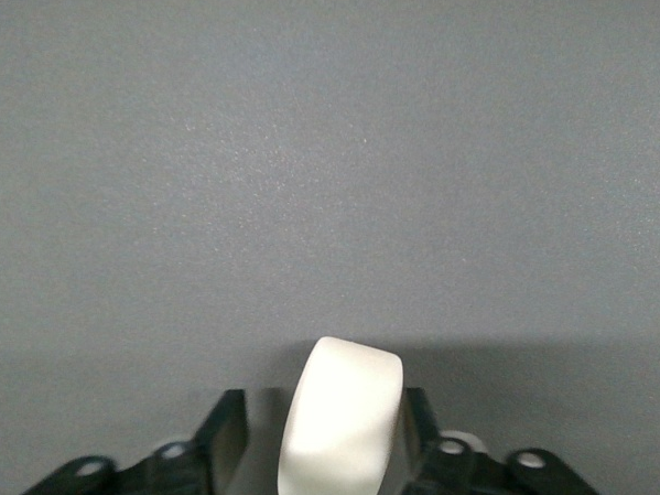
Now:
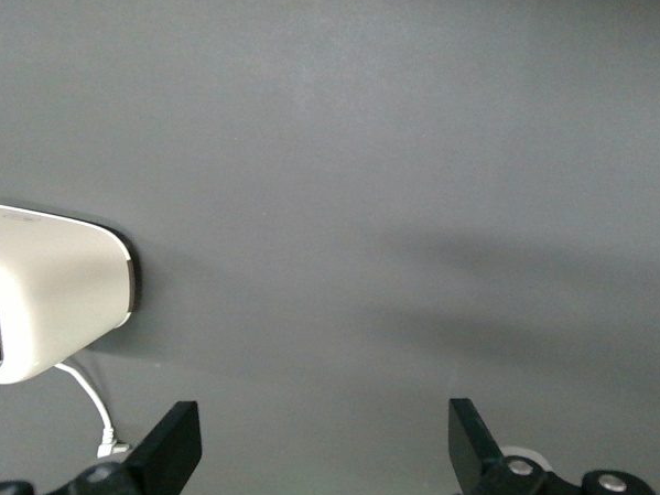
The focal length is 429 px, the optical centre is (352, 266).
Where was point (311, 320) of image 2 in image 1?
out of view
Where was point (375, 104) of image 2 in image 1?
[229, 89]
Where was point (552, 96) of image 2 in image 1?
[637, 16]
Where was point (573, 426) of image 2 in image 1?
out of view
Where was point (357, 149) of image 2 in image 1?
[199, 200]
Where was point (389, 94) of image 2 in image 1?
[260, 63]
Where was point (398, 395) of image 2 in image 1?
out of view
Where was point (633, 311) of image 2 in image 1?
out of view
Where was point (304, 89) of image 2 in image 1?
[55, 80]
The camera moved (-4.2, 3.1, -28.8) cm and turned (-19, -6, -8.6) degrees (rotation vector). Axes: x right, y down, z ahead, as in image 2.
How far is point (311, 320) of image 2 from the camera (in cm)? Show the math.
Match in image 1: out of view, so can't triangulate
Estimated depth ~ 51.8 cm
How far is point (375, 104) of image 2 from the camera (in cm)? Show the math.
Match in image 1: (229, 89)
Lens distortion: small
Corrected for the turn = (229, 89) rotated by (19, 6, 8.6) degrees = (299, -123)
Parallax in y = -123 - 104 = -227 px
Pixels from centre = -123 - 266 = -389 px
Depth = (focal length * move down - pixels from centre * move ahead) / parallax = (429 * 3.1 - (-389) * (-28.8)) / (-227) = (1329.9 - 11203.2) / (-227) = -9873.3 / (-227) = 43.5 cm
